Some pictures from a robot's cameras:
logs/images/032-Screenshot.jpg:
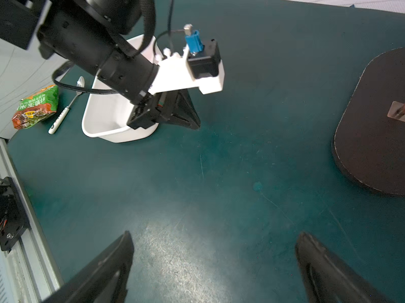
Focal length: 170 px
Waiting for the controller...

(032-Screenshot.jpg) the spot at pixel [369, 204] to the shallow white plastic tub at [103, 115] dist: 53.5 cm.
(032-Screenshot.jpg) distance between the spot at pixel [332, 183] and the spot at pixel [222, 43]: 38.0 cm.
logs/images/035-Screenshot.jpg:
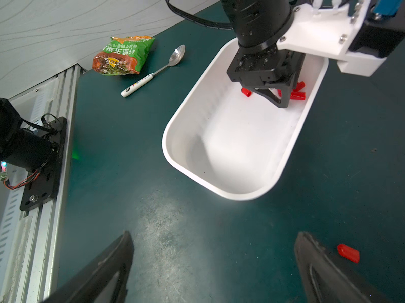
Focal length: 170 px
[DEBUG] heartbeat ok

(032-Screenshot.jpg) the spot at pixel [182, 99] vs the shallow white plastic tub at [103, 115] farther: The shallow white plastic tub at [103, 115].
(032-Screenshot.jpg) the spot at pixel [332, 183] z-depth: 24.2 cm.
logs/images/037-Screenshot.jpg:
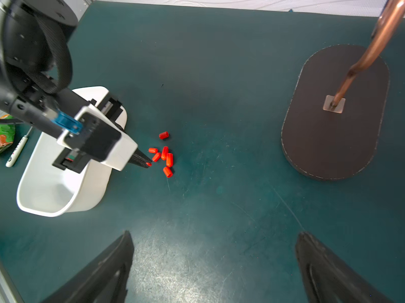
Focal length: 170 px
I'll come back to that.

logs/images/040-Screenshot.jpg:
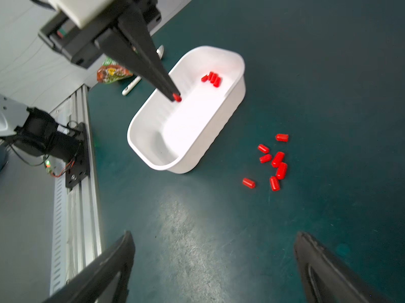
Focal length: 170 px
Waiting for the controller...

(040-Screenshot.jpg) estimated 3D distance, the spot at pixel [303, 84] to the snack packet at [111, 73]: 55.3 cm.
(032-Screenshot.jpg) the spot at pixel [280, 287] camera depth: 22.2 cm.
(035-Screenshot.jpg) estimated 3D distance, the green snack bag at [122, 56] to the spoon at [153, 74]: 9.0 cm.
